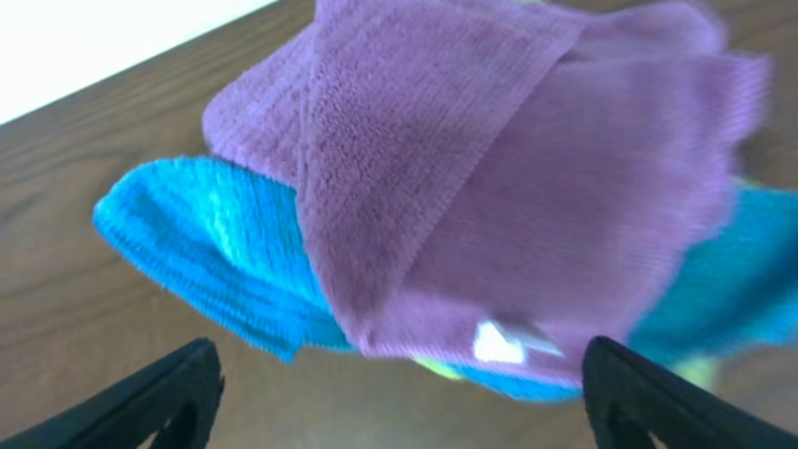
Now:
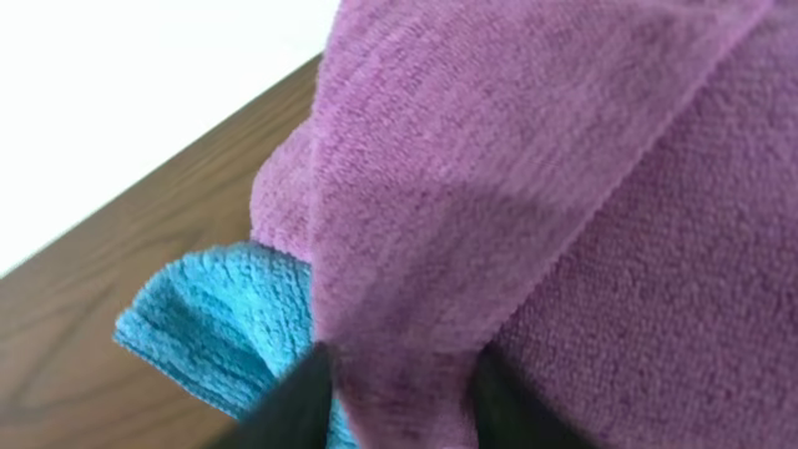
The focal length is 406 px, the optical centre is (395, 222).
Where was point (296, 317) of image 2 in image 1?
[251, 214]
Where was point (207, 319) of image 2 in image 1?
[171, 214]
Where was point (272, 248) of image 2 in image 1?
[233, 162]
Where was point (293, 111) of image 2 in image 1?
[238, 54]
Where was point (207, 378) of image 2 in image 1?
[170, 258]
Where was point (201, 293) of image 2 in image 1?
[169, 192]
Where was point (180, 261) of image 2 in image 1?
[153, 163]
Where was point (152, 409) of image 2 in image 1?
[89, 304]
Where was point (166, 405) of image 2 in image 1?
[104, 301]
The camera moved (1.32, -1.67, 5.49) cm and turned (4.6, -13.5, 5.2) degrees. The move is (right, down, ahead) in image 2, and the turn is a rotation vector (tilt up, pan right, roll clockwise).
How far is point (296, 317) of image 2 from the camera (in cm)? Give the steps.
Same point in image 1: (251, 214)
Lens distortion: small
Corrected for the turn = (251, 214) rotated by (-4.6, 13.5, -5.2) degrees = (353, 255)
Parallax in y = 255 - 317 = -62 px
Pixels from centre = 255 - 222 = 33 px
Depth = (focal length * move down - pixels from centre * move ahead) / parallax = (406 * (-1.67) - 33 * 5.49) / (-62) = (-678.02 - 181.17) / (-62) = -859.19 / (-62) = 13.9 cm
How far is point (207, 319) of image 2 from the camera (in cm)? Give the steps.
Same point in image 1: (171, 214)
Lens distortion: small
Corrected for the turn = (171, 214) rotated by (-4.6, 13.5, -5.2) degrees = (284, 260)
Parallax in x = 284 - 207 = 77 px
Pixels from centre = 284 - 395 = -111 px
Depth = (focal length * move right - pixels from centre * move ahead) / parallax = (406 * 1.32 - (-111) * 5.49) / 77 = (535.92 - (-609.39)) / 77 = 1145.31 / 77 = 14.9 cm
